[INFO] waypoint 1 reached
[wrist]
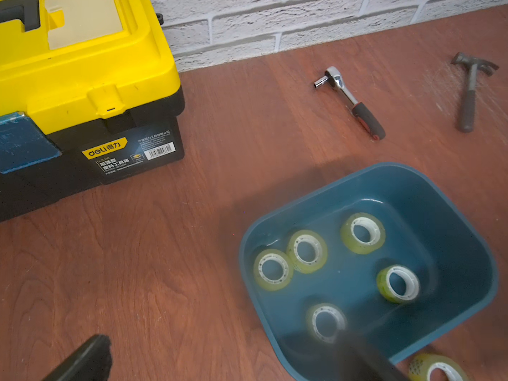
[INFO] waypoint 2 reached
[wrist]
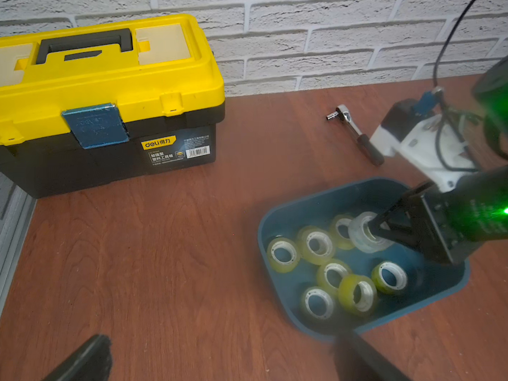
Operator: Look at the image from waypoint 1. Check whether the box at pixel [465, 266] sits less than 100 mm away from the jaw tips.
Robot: nope
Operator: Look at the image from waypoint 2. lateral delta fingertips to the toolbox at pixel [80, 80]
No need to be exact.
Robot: 178 mm to the left
